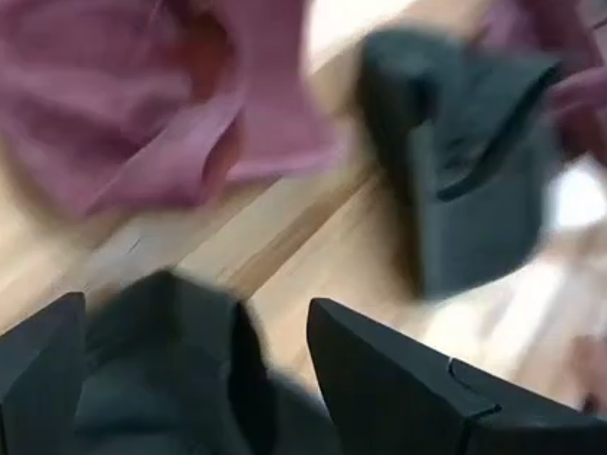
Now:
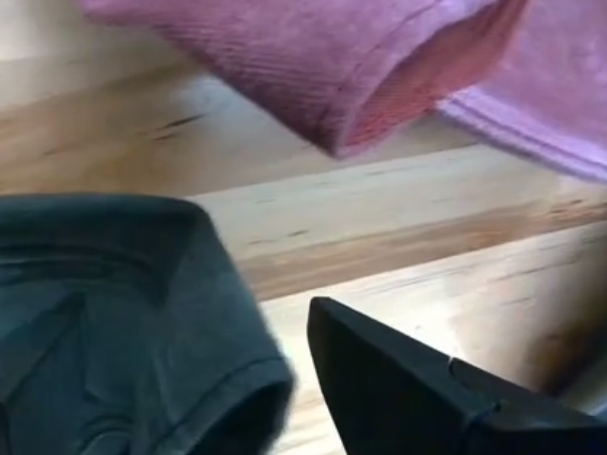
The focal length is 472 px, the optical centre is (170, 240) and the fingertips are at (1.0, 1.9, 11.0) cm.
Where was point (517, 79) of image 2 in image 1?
[256, 150]
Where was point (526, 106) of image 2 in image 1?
[266, 158]
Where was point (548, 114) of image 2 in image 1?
[277, 156]
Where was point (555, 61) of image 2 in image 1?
[269, 134]
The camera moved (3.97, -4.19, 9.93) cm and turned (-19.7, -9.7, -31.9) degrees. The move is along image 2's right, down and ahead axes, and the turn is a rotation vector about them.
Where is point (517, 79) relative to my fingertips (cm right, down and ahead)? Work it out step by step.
Same point in image 1: (256, 150)
Lens distortion: small
Without the rotation = (256, 150) rotated by (19.7, 9.7, 31.9) degrees = (445, 59)
Shift in x = 445 - 517 = -72 px
Pixels from centre = 445 - 170 = 275 px
Depth = (focal length * move right - pixels from centre * move ahead) / shift = (472 * 3.97 - 275 * 9.93) / (-72) = (1873.84 - 2730.75) / (-72) = -856.91 / (-72) = 11.9 cm
Right of the camera ≈ 8.9 cm
Down from the camera ≈ -4.1 cm
From the fingertips = (right, down, depth) - fingertips = (8.9, -4.1, 11.9) - (1.0, 1.9, 11.0) = (7.9, -6.0, 0.9) cm
Between the fingers? no
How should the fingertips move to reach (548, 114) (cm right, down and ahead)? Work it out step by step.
Same point in image 1: (277, 156)
Lens distortion: small
Without the rotation = (277, 156) rotated by (19.7, 9.7, 31.9) degrees = (462, 78)
Shift in x = 462 - 548 = -86 px
Pixels from centre = 462 - 170 = 292 px
Depth = (focal length * move right - pixels from centre * move ahead) / shift = (472 * 3.97 - 292 * 9.93) / (-86) = (1873.84 - 2899.56) / (-86) = -1025.72 / (-86) = 11.9 cm
Right of the camera = (x - centre x) * depth / focal length = (548 - 170) * 11.9 / 472 = 9.5 cm
Down from the camera = (y - centre y) * depth / focal length = (114 - 240) * 11.9 / 472 = -3.2 cm
From the fingertips = (right, down, depth) - fingertips = (9.5, -3.2, 11.9) - (1.0, 1.9, 11.0) = (8.5, -5.1, 0.9) cm
Between the fingers? no
